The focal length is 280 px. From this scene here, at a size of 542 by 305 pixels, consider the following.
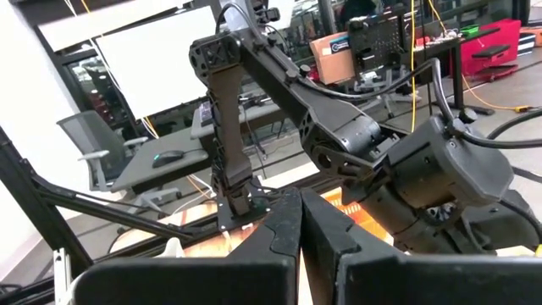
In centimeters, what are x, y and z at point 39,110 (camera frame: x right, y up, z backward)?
(-238.2, 41.9, -272.7)

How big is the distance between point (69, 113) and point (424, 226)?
3.792m

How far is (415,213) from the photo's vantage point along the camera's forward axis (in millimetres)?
259

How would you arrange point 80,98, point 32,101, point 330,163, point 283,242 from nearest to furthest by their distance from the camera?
point 283,242 < point 330,163 < point 32,101 < point 80,98

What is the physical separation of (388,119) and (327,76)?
4.149 ft

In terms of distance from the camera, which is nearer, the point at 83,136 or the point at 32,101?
the point at 83,136

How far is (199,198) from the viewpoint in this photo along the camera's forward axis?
2.744 m

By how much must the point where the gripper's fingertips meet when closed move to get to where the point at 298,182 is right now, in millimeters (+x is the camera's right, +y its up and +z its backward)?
(47, -59, -600)

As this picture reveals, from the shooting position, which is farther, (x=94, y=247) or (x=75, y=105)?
(x=75, y=105)

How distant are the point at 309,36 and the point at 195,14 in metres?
1.472

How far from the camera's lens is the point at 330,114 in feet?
0.969

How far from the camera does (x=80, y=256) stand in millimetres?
561

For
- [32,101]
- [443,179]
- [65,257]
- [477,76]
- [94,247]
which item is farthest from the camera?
[477,76]

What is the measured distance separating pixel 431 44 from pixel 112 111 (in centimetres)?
346.5

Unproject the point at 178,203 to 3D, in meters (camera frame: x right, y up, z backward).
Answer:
(-0.999, -0.525, -2.791)

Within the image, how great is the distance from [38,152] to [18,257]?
980 millimetres

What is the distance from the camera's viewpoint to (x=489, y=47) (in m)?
3.279

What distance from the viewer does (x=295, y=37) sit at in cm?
356.6

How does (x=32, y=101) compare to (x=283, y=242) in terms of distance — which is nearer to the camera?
(x=283, y=242)

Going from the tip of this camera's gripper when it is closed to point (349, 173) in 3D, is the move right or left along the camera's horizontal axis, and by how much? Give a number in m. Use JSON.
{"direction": "right", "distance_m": 0.061}

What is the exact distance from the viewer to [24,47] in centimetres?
275.4

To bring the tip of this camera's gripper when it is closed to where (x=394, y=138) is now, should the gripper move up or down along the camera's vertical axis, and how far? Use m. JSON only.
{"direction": "up", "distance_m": 0.033}

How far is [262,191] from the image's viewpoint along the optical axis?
680mm

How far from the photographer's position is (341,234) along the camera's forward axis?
0.220 ft

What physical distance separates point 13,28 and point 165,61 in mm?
1465

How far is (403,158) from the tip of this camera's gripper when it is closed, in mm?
163

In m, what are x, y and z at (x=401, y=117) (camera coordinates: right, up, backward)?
(1.423, 0.396, -3.096)
